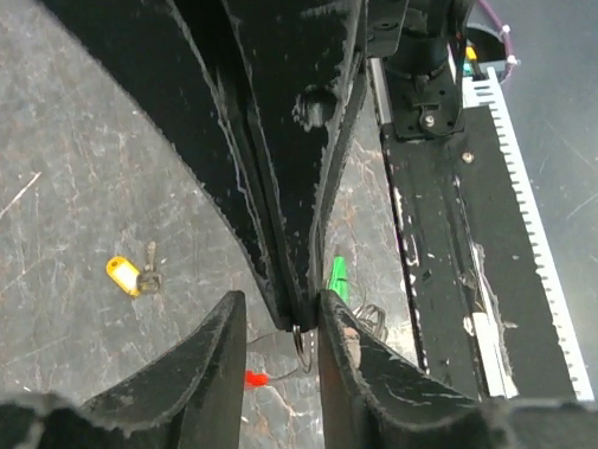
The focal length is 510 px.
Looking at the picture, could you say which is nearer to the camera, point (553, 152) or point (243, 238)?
point (243, 238)

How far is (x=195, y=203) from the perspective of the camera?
0.52 m

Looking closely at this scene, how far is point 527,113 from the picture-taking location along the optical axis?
530mm

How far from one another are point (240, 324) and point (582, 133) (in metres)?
0.50

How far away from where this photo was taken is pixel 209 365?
0.09 metres

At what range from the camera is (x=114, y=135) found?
0.56m

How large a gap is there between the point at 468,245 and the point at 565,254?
8.4cm

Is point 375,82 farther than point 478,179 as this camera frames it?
Yes

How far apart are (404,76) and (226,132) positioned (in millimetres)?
479

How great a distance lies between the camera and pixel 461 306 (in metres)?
0.45

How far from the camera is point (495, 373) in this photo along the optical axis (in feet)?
1.38

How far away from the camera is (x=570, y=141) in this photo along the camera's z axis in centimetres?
51.0

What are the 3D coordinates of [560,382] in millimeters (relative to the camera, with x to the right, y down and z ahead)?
(210, 127, 412)

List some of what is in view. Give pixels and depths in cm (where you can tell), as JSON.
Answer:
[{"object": "keyring", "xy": [299, 348]}, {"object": "yellow-headed key", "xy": [123, 274], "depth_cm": 48.2}]

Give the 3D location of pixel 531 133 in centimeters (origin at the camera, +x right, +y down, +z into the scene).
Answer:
(23.2, -9.1, 51.8)

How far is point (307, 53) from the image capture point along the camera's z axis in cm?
8.4

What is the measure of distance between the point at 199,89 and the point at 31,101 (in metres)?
0.60
